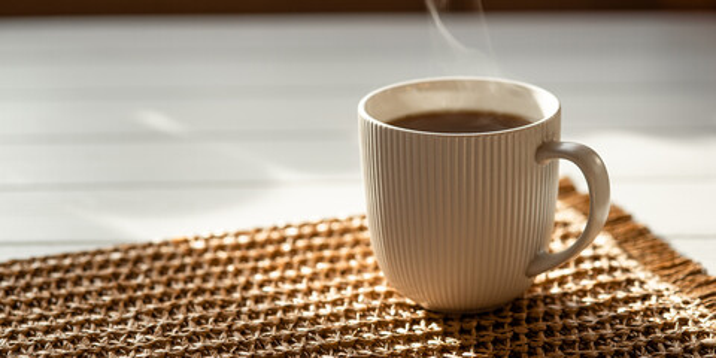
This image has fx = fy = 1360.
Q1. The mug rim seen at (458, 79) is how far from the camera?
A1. It's roughly 63.2 cm from the lens.

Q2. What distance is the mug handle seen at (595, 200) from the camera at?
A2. About 57.5 cm.

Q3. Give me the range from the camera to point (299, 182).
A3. It's about 79.9 cm away.

